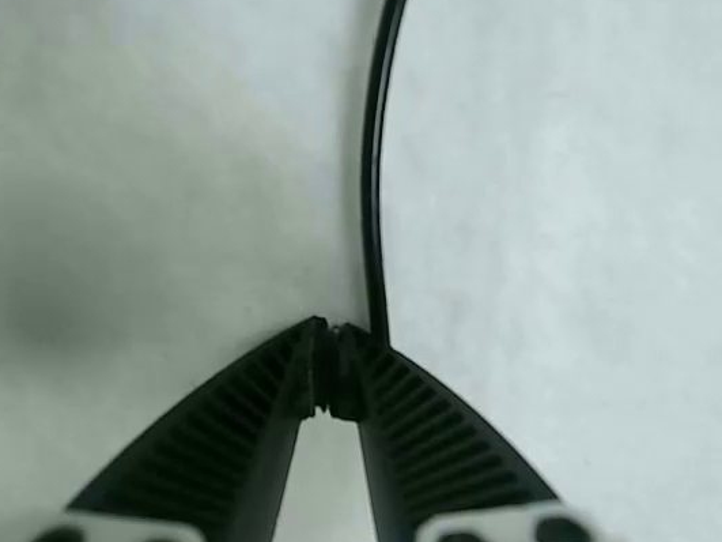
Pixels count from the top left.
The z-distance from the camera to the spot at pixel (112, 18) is 10.9 cm.
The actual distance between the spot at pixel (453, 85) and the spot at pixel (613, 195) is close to 4.0 cm.
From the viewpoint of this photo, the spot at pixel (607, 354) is 14.1 cm away.
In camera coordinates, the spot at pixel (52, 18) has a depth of 10.9 cm.
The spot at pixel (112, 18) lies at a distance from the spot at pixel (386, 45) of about 4.9 cm.
